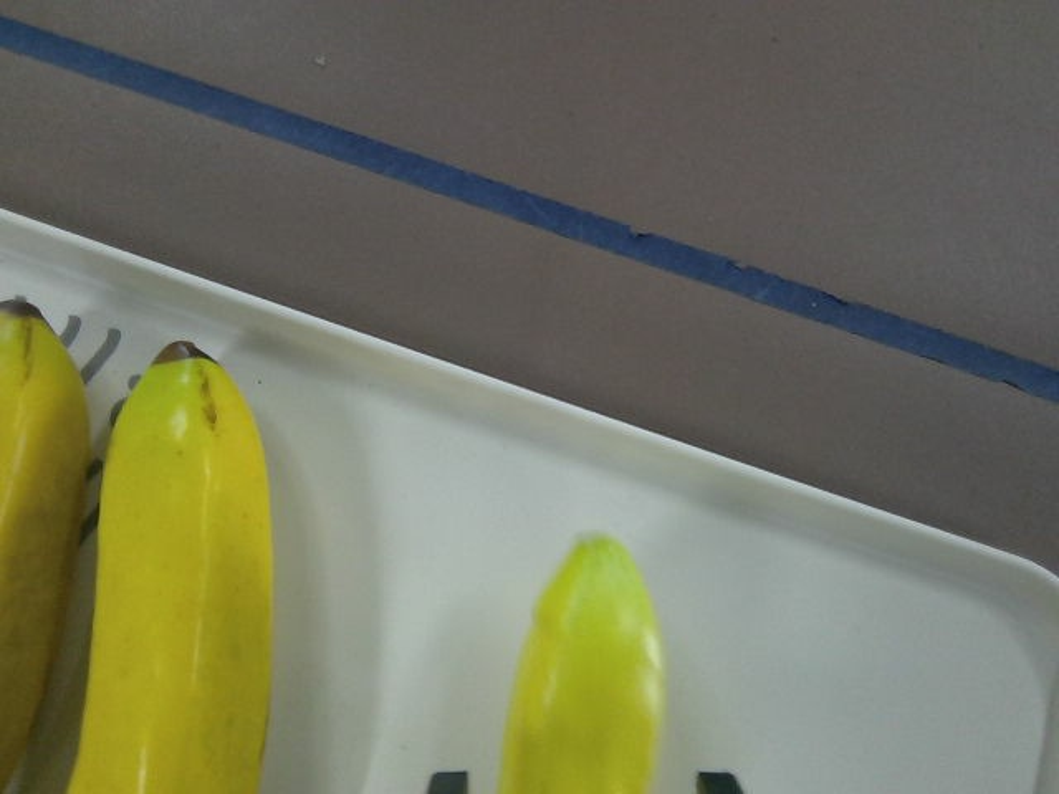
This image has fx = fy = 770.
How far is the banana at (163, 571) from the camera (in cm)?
17.3
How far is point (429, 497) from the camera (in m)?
0.210
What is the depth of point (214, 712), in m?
0.171
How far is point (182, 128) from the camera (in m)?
0.230
